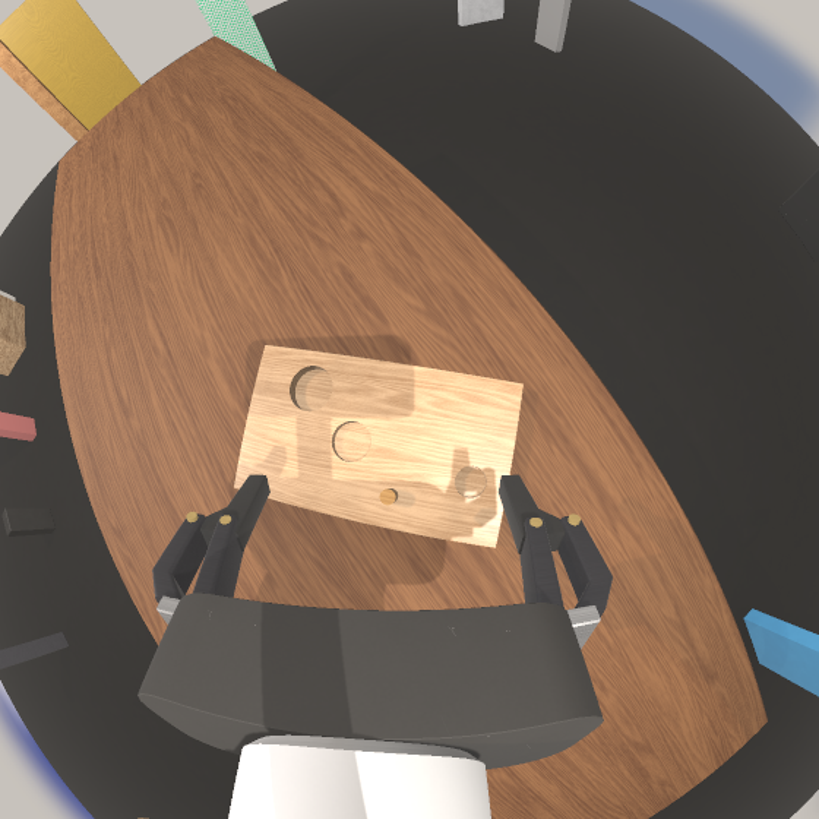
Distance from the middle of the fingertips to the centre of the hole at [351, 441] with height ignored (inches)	2 inches
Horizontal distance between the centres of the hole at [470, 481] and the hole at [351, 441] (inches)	4 inches
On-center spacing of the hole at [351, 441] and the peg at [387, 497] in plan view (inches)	2 inches
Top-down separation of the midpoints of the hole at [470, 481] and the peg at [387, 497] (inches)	2 inches
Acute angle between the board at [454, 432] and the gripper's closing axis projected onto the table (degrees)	11 deg
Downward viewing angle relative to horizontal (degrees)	79 deg
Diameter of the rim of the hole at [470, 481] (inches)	1 inch
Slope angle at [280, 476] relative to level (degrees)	0 deg
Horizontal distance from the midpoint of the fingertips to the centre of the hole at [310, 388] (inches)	4 inches
